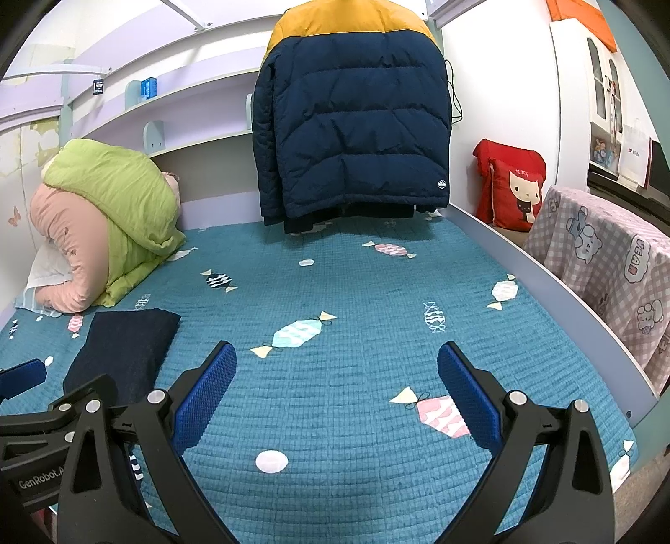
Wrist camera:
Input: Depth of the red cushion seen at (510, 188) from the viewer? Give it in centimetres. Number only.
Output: 89.5
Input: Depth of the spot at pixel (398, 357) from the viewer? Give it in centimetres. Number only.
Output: 40.5
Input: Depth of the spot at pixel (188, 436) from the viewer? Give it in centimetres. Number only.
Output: 6.6
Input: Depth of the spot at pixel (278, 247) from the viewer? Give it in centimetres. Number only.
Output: 81.8
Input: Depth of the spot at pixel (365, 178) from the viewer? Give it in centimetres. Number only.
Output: 68.8
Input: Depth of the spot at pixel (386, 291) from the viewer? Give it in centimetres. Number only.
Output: 57.5
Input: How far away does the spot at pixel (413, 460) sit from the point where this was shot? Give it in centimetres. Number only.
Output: 24.9
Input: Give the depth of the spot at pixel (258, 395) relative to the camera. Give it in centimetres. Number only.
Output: 34.8
